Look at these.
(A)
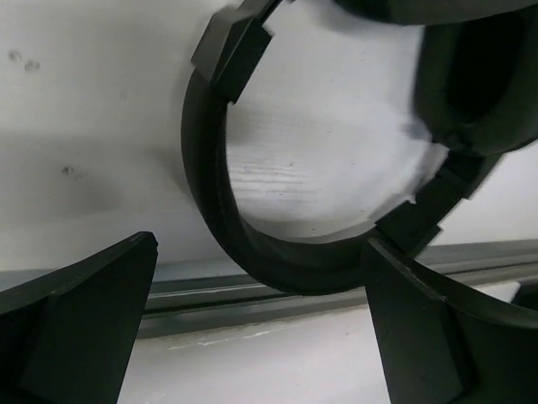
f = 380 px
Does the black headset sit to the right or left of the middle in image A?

right

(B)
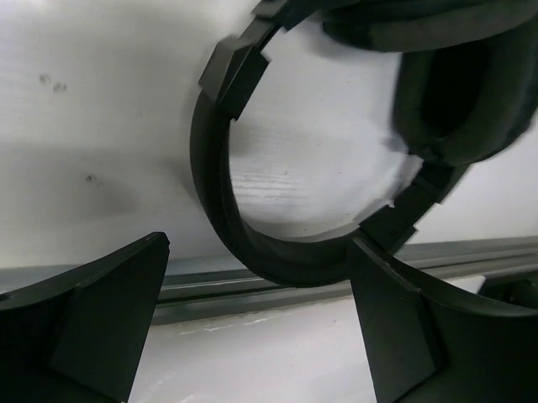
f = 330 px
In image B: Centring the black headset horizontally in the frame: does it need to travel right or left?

left

